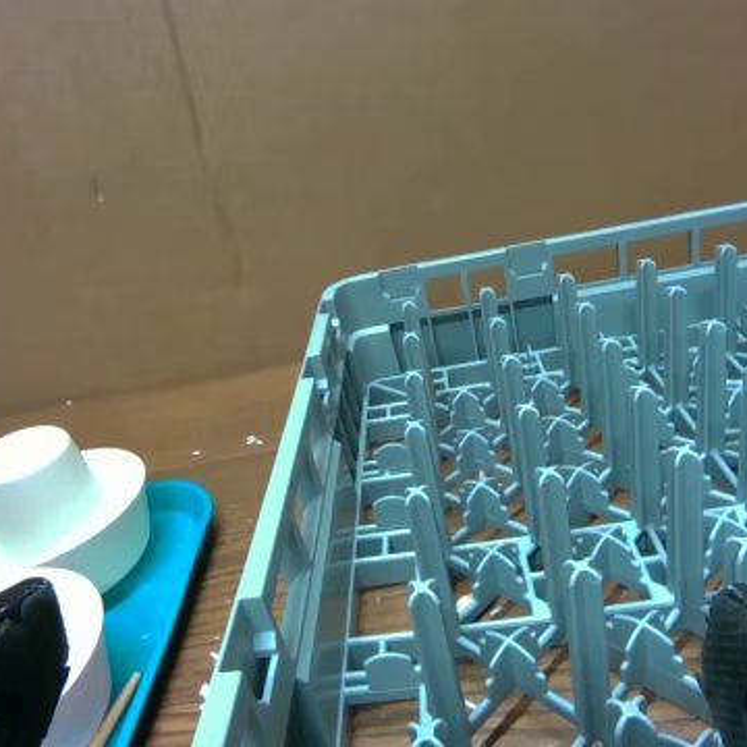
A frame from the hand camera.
tool tip to the upturned cup seen at (46, 509), distance please
Round it. Don't use digits. Thirty-three centimetres
